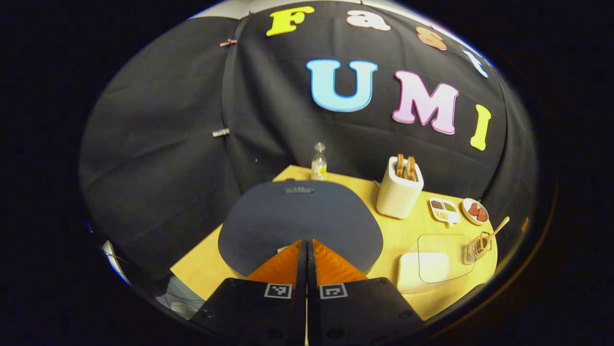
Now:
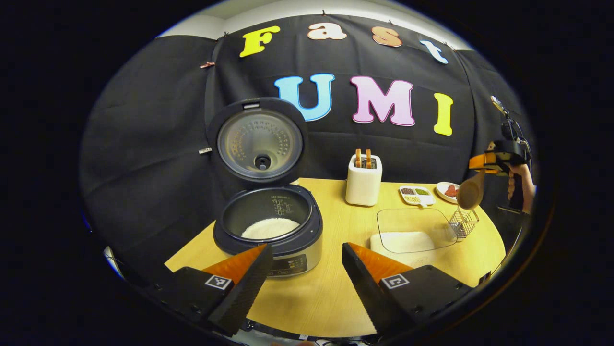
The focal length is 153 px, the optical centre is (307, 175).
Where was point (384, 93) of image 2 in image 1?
[430, 94]
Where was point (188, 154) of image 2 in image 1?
[200, 136]
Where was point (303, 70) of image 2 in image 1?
[341, 55]
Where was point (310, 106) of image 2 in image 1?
[346, 94]
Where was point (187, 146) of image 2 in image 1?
[200, 128]
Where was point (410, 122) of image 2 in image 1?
[451, 130]
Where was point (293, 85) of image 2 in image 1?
[329, 70]
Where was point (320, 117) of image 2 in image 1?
[357, 109]
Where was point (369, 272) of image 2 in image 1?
on the gripper
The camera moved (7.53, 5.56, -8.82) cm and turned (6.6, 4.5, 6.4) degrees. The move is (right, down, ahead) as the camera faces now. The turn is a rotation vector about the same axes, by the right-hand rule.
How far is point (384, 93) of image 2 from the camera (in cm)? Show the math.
Same point in image 1: (430, 94)
Lens distortion: too large to triangulate
Depth by eye ≈ 61.2 cm
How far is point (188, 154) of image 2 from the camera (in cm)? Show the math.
Same point in image 1: (200, 136)
Lens distortion: too large to triangulate
Depth by eye ≈ 71.1 cm
